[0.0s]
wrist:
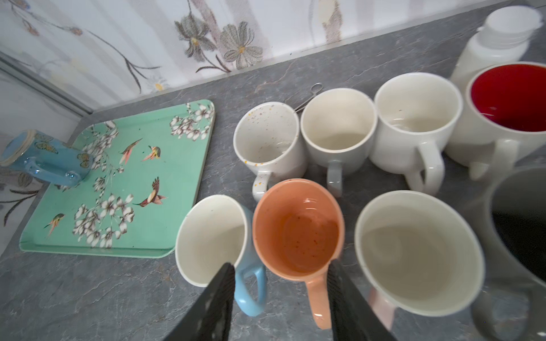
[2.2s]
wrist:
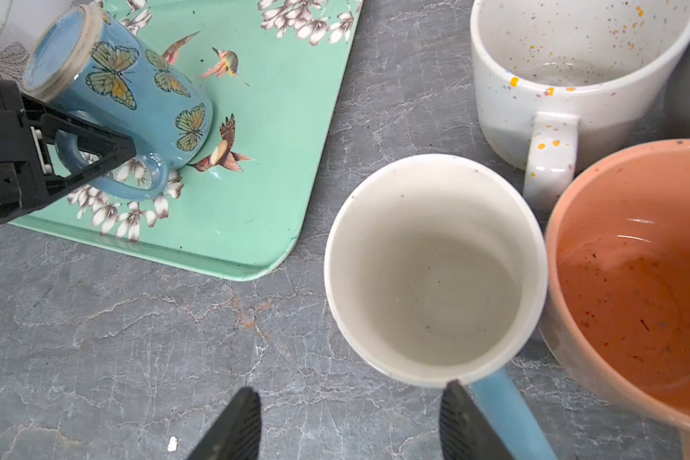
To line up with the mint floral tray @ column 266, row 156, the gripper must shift left.
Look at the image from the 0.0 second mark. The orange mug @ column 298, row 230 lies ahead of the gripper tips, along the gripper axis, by 14 cm.
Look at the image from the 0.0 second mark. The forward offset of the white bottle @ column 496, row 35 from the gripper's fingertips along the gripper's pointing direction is 17 cm.
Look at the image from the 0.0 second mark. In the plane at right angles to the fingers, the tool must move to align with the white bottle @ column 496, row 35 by 23 cm right and 11 cm up.
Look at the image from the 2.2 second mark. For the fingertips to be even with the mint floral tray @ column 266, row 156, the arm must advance 24 cm.
